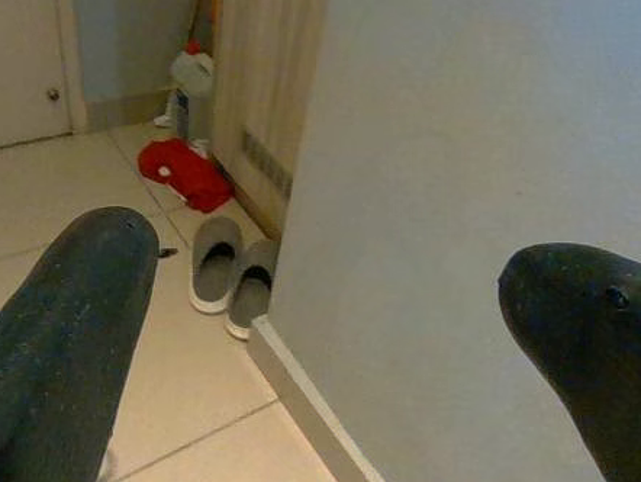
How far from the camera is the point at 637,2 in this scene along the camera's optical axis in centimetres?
40.5

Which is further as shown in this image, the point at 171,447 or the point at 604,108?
the point at 171,447

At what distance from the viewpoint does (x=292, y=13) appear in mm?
930

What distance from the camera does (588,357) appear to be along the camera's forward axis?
8.6 centimetres

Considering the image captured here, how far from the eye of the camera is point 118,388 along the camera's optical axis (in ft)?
0.280

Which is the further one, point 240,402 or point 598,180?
point 240,402

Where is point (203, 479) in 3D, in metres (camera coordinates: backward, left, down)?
(-0.883, 0.177, 0.357)

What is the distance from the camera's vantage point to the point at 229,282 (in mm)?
1085

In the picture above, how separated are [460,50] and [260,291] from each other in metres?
0.657

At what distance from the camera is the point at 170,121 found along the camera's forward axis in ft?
4.633

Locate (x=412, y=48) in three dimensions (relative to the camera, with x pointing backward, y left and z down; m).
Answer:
(-0.577, -0.090, -0.191)

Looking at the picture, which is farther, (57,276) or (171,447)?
(171,447)

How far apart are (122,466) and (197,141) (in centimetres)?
72.1

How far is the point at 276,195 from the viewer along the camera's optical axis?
111.5cm

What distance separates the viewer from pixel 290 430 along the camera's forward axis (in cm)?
95.1

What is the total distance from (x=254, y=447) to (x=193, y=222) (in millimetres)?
502

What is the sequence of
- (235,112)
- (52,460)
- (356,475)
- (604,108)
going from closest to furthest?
(52,460), (604,108), (356,475), (235,112)

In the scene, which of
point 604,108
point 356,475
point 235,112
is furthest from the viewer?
point 235,112

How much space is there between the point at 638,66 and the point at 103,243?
0.435m

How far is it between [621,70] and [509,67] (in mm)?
94

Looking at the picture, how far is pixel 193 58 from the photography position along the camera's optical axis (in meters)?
1.311

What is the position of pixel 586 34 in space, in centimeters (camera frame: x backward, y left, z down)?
(-43.8, -19.8, -15.5)

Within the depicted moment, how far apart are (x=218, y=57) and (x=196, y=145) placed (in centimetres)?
23.8
